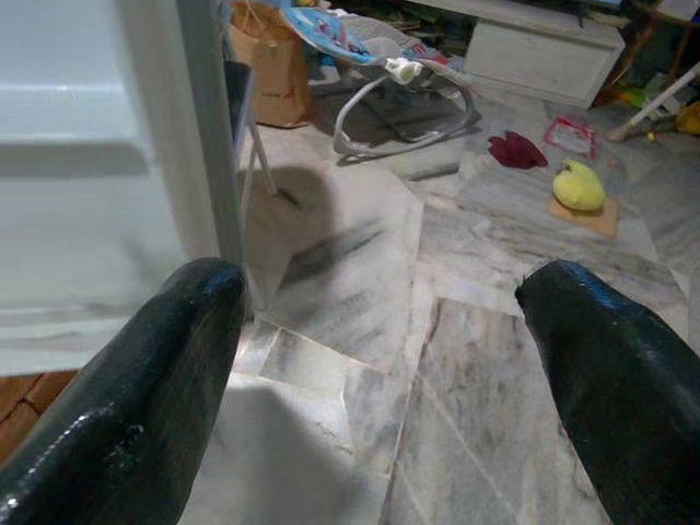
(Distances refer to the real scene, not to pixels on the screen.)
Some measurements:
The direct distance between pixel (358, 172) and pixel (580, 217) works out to 0.70 m.
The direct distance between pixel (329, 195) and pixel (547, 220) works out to 0.66 m.
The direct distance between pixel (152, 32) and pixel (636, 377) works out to 0.33 m.
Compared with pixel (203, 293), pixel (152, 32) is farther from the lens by 0.21 m.
